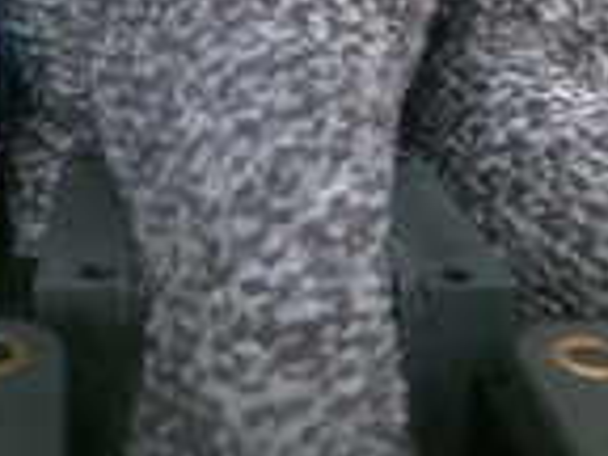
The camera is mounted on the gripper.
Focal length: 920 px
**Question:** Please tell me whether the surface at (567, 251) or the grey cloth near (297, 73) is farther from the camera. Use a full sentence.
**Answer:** Of the pair the surface at (567, 251) and the grey cloth near (297, 73), the one farther out is the surface at (567, 251).

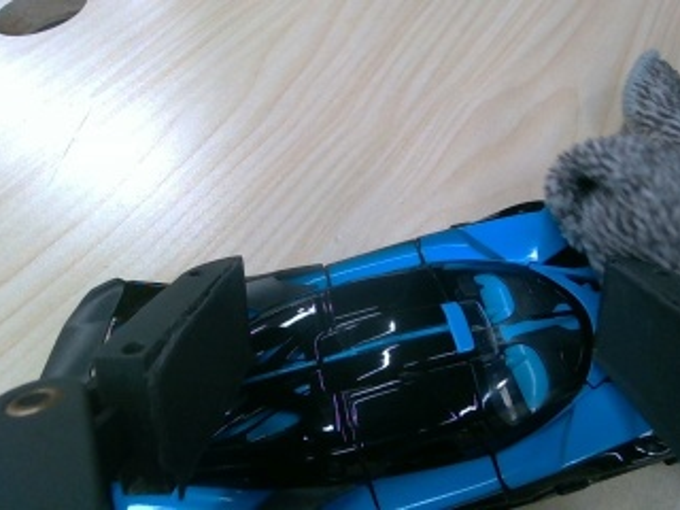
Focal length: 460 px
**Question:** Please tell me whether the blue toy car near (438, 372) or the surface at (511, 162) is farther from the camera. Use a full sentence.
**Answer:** Of the pair the blue toy car near (438, 372) and the surface at (511, 162), the one farther out is the surface at (511, 162).

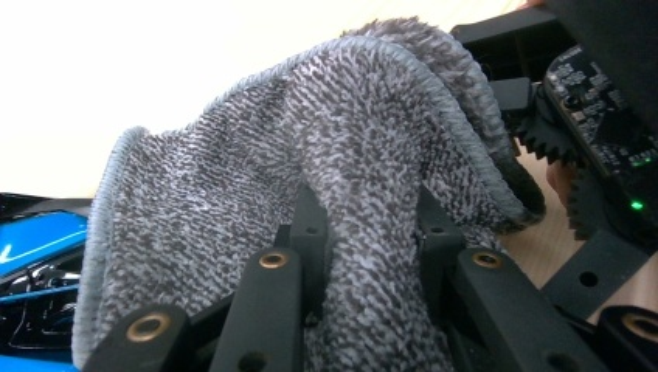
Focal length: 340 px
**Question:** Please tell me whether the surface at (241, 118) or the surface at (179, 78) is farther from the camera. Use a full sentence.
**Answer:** Of the pair the surface at (241, 118) and the surface at (179, 78), the one farther out is the surface at (179, 78).

